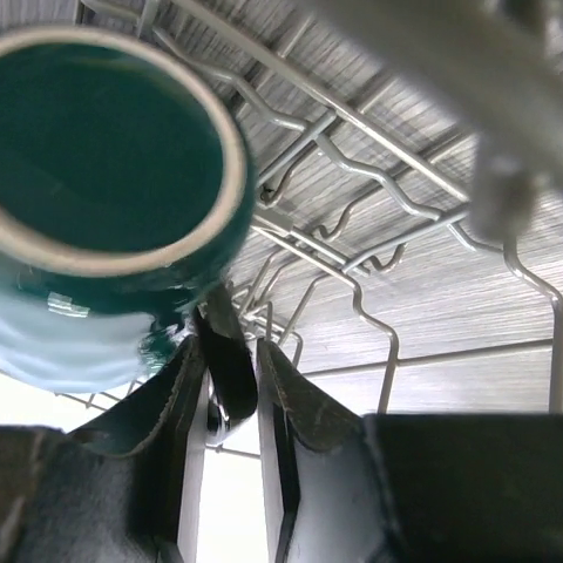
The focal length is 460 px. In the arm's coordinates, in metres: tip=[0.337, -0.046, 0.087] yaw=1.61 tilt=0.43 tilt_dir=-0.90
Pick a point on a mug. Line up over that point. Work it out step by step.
Mug: at (80, 173)
Where the gripper would land: (296, 175)
Error right in the image ≈ -0.044 m
Error up in the image ≈ 0.051 m
Image right, in the arm's axes = (cos(yaw), sin(yaw)) = (cos(1.61), sin(1.61)) = (-0.039, 0.999)
Image up, in the arm's axes = (-sin(yaw), cos(yaw)) = (-0.999, -0.039)
Move = error right × image right + error up × image up = -0.044 × (-0.039, 0.999) + 0.051 × (-0.999, -0.039) = (-0.049, -0.046) m
New position = tip + move = (0.337, -0.046) + (-0.049, -0.046) = (0.288, -0.092) m
Length of the move = √((-0.049)² + (-0.046)²) = 0.067 m
Lined up before moving (within 0.02 m)? 0.067 ≥ 0.02, so no
